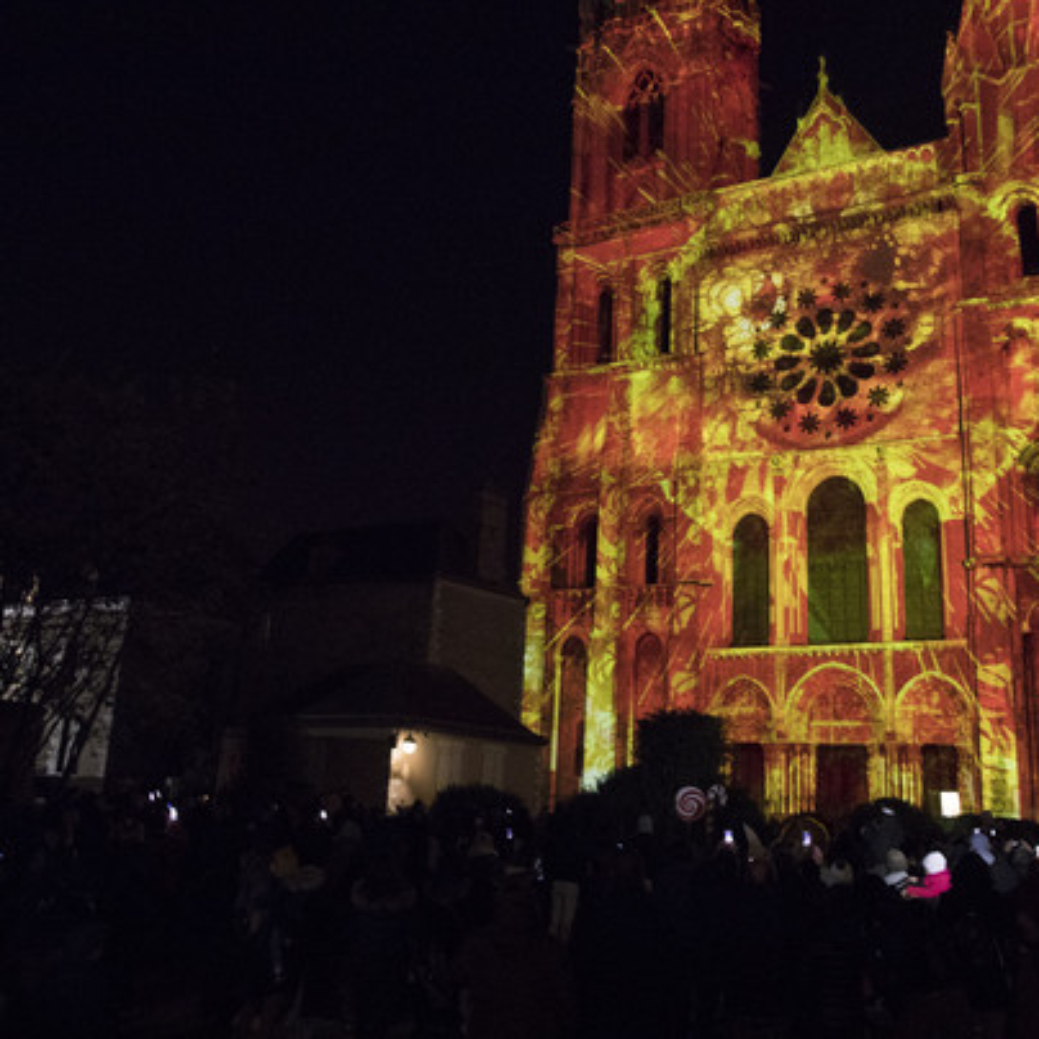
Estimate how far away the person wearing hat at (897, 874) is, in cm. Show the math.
Edge pixels: (887, 851), (904, 894)
True size ≈ 39.0 cm
Apparent size = √((904 − 887)² + (894 − 851)²) = 46 px
Focal length ≈ 1090 px
Depth = focal length × true size ÷ apparent size = 1090 × 39.0 ÷ 46 = 924.1 cm
